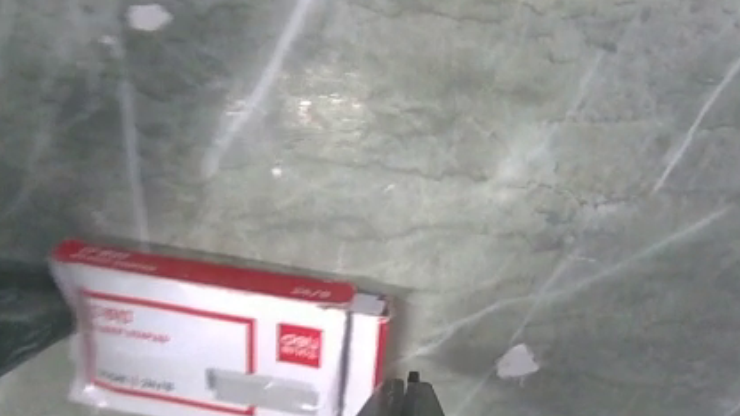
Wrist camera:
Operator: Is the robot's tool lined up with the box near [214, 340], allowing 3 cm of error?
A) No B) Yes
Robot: A
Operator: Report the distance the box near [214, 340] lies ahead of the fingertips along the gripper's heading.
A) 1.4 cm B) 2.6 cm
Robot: A
